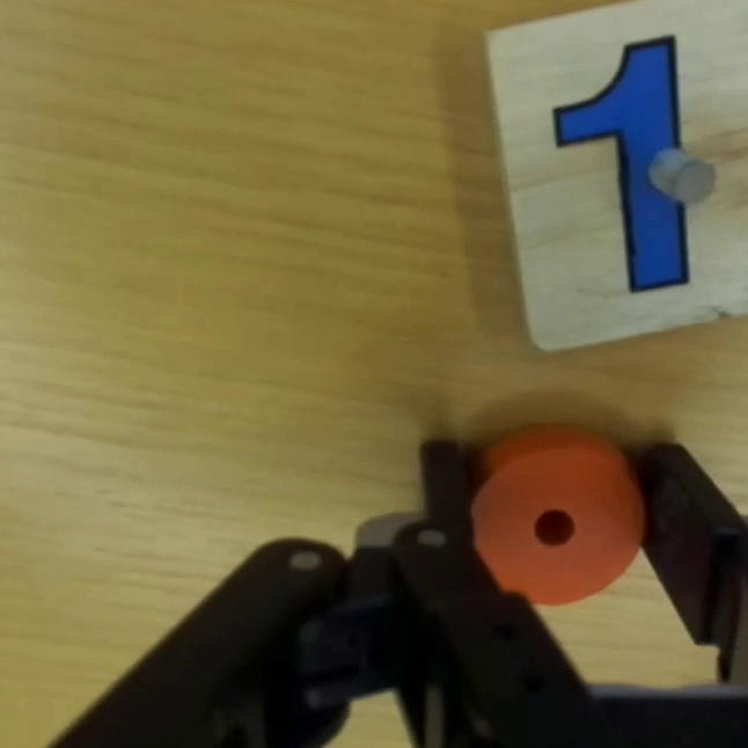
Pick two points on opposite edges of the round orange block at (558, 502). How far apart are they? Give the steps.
True size: about 3.4 cm
Edges: (558, 427), (558, 603)
Apparent size = 603 - 427 = 176 px
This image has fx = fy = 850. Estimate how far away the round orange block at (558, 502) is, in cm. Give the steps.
Distance = focal length * true size / apparent size = 850 * 3.4 / 176 = 16.4 cm
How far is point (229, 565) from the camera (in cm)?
17.7
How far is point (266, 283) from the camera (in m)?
0.153
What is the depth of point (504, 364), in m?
0.159
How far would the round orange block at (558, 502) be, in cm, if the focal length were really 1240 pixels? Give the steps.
Distance = focal length * true size / apparent size = 1240 * 3.4 / 176 = 24.0 cm
